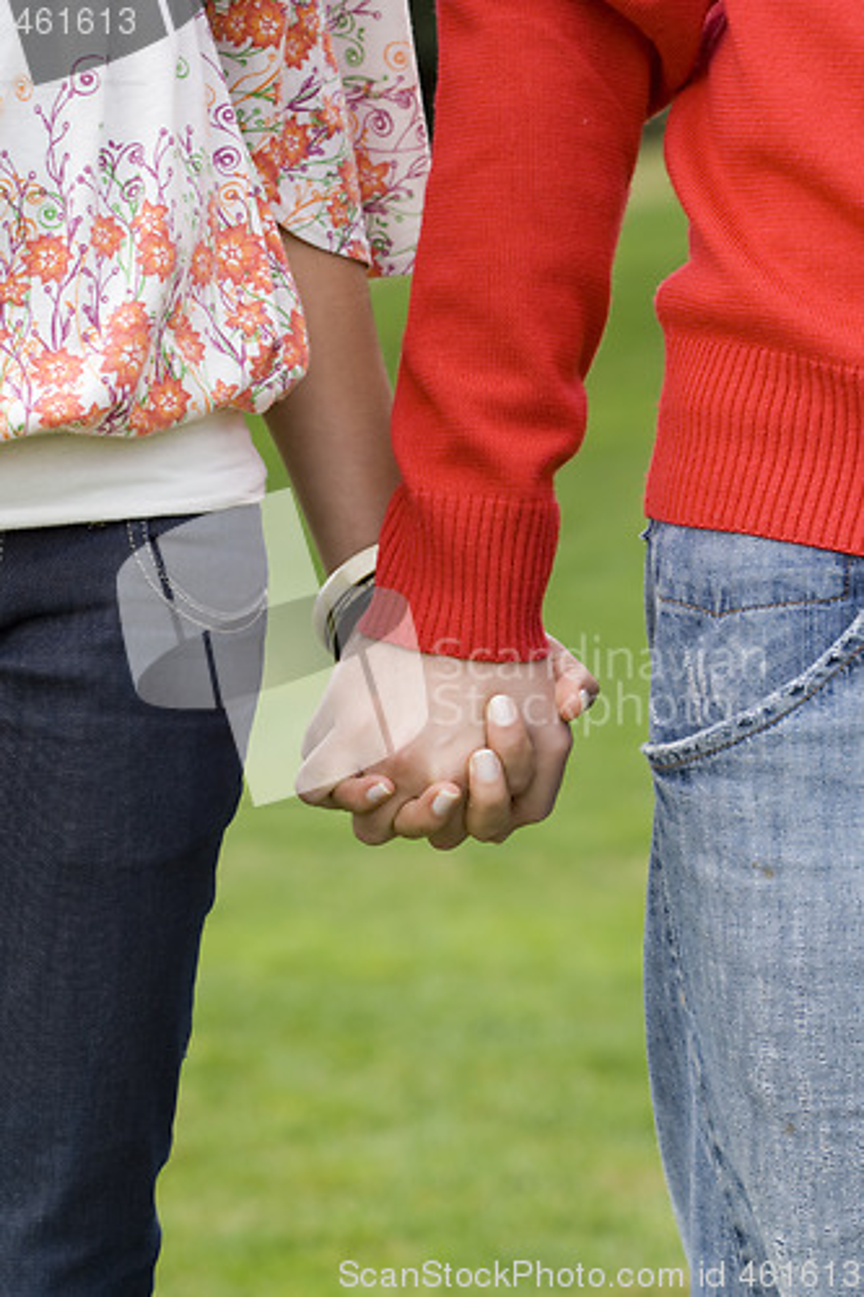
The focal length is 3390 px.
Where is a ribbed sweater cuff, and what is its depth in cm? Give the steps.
Location: (465, 574)
Edges: (377, 582), (551, 569)
Span in the image = sqrt((551 - 377)^2 + (582 - 569)^2) = 174 px
Physical span: about 8.0 cm
Depth = focal length * physical span / span in the image = 3390 * 8.0 / 174 = 155.9 cm
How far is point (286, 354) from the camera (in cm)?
157.6
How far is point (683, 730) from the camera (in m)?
1.458
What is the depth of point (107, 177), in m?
1.523
